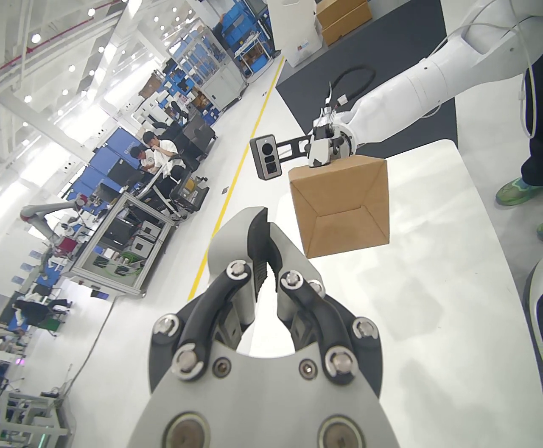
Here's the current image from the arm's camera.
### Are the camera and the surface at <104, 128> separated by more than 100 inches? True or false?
True.

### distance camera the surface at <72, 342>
151.5 inches.

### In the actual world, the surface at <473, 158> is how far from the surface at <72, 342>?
255.5 inches.

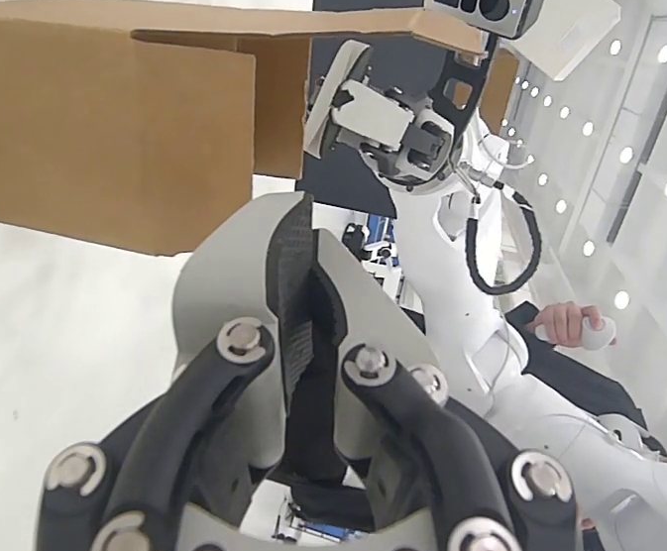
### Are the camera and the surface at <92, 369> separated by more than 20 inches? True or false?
False.

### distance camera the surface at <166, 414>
3.0 inches.

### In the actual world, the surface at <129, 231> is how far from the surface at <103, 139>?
1.4 inches.

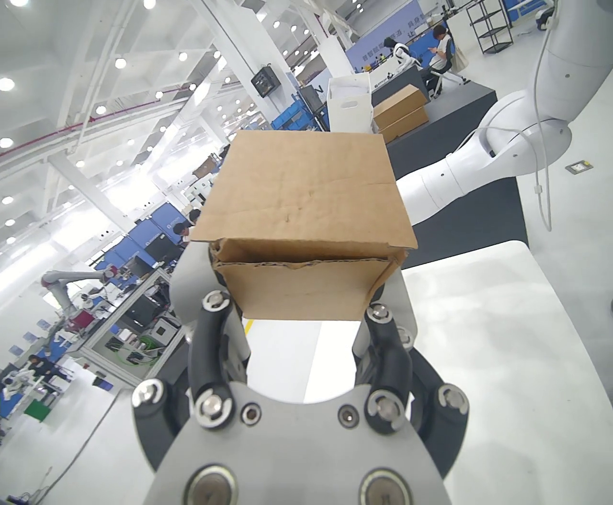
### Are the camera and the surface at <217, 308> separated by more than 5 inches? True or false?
False.

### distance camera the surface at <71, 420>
141.1 inches.

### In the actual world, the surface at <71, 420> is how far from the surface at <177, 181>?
253.3 inches.

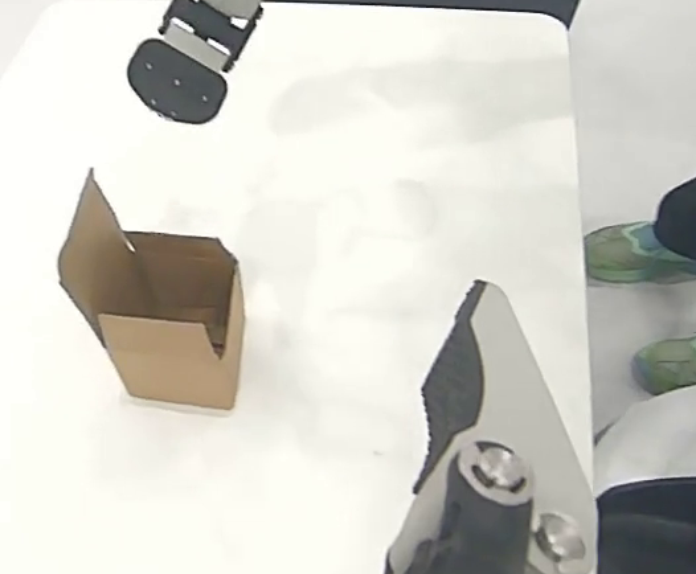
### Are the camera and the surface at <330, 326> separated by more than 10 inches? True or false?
True.

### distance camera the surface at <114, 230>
16.0 inches.

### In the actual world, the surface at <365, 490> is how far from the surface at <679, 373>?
36.9 inches.

